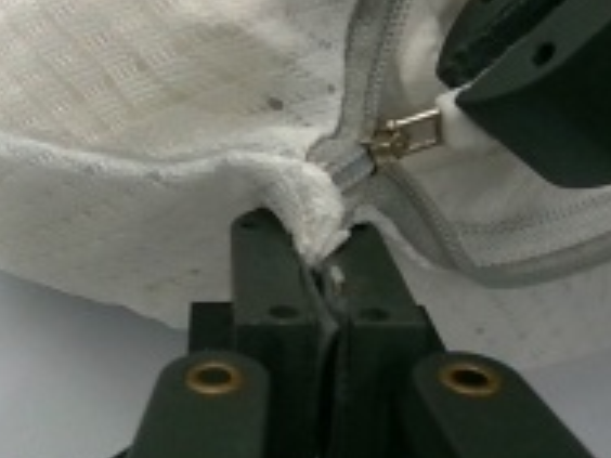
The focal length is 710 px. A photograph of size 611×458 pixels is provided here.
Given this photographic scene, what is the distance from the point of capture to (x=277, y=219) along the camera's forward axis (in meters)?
0.106

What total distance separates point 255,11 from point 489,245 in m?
0.074

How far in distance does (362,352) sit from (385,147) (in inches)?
1.63

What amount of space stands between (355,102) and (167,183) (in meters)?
0.031

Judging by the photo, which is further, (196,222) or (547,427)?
(196,222)

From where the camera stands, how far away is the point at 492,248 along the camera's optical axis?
5.98 inches

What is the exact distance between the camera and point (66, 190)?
120 millimetres

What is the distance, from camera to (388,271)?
9.2 cm

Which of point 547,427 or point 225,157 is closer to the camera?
point 547,427

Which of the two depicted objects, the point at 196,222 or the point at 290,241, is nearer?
the point at 290,241

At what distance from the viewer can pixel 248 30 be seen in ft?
0.330

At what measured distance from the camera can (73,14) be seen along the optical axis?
0.414 ft

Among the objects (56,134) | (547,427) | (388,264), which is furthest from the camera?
(56,134)

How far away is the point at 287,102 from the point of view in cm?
10.4

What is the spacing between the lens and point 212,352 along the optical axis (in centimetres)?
7.6

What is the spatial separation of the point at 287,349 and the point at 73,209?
0.208 feet

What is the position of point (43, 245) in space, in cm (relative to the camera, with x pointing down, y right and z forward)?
(0.3, -5.4, 14.1)

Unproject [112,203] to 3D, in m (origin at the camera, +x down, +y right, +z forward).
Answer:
(-0.004, -0.033, 0.118)

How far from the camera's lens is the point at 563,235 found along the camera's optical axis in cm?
15.7

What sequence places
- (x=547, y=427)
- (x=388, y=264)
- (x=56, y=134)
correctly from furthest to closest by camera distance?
(x=56, y=134) > (x=388, y=264) > (x=547, y=427)

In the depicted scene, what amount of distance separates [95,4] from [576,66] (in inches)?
3.17

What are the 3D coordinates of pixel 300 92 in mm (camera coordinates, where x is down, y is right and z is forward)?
(-20, -1, 103)
